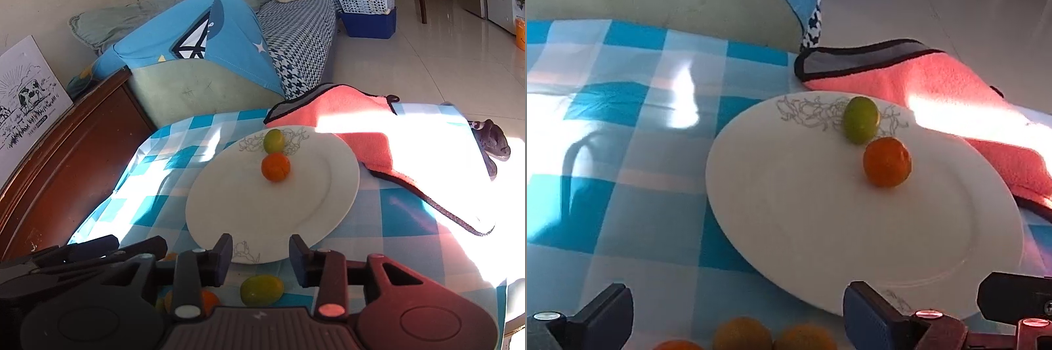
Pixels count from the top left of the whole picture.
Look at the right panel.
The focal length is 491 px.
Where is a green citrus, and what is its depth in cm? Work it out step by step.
Pixel: (861, 119)
Endpoints: (856, 145), (865, 97)
Span in the image = sqrt((865 - 856)**2 + (145 - 97)**2) = 49 px
Physical span ~ 3.5 cm
Depth = focal length * physical span / span in the image = 491 * 3.5 / 49 = 35.1 cm
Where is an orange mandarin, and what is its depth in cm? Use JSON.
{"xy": [888, 163], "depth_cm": 30.0}
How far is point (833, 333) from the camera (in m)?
0.23
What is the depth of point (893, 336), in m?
0.10
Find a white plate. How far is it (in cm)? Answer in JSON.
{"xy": [865, 207], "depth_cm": 29.6}
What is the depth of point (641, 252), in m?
0.26
